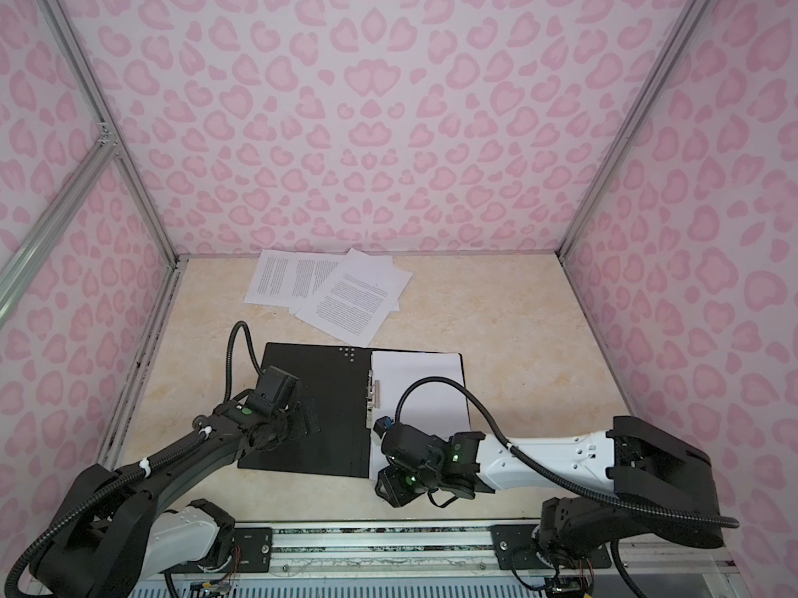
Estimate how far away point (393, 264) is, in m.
1.206
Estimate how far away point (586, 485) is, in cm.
48.5
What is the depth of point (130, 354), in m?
1.068
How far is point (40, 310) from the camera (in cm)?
76.2
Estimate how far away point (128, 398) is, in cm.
99.0
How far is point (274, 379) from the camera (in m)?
0.698
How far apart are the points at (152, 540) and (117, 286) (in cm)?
68.9
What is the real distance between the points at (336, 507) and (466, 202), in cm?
82.6
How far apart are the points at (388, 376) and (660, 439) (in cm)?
56.3
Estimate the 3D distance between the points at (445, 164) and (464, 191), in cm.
10.6
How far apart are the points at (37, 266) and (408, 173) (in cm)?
81.9
